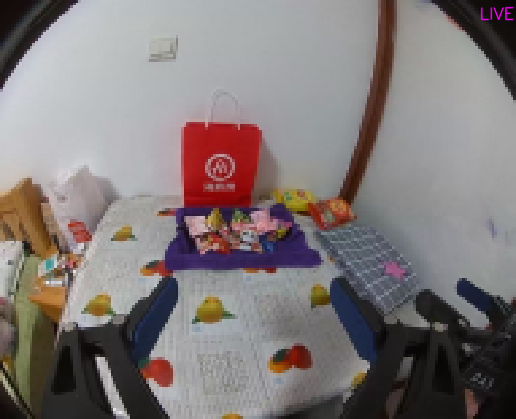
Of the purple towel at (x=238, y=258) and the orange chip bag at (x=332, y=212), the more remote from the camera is the orange chip bag.
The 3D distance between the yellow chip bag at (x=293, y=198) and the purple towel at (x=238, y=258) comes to 35 cm.
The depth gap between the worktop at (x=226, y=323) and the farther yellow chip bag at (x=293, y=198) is 36 cm.
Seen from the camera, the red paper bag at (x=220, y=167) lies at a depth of 55 cm.
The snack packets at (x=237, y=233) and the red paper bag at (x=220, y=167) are 20 cm apart.
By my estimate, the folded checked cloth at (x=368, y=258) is 51 cm from the camera.
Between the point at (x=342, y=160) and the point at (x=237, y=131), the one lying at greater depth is the point at (x=342, y=160).
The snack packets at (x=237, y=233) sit 51 cm from the camera.
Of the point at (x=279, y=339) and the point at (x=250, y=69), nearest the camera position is the point at (x=279, y=339).
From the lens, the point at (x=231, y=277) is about 43 cm away.
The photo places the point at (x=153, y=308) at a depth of 8 cm.
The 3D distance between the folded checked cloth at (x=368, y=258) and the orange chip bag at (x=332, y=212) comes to 21 cm.
